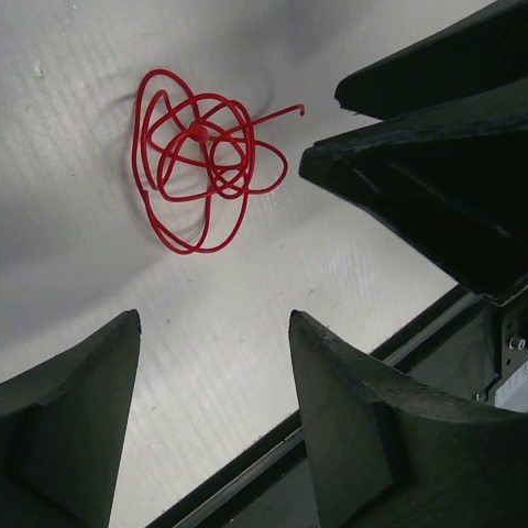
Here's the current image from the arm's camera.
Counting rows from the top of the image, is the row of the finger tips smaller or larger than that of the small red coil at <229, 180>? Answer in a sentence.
The row number is larger for the finger tips.
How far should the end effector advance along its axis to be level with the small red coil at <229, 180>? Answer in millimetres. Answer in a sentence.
The small red coil at <229, 180> lies ahead of the gripper tips, along the gripper axis, by 56 mm.
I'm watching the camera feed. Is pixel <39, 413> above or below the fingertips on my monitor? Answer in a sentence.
Pixel <39, 413> appears below the fingertips in the picture.
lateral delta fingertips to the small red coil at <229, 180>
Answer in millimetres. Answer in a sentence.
To line the gripper up with the small red coil at <229, 180>, it needs to move 6 mm to the right.
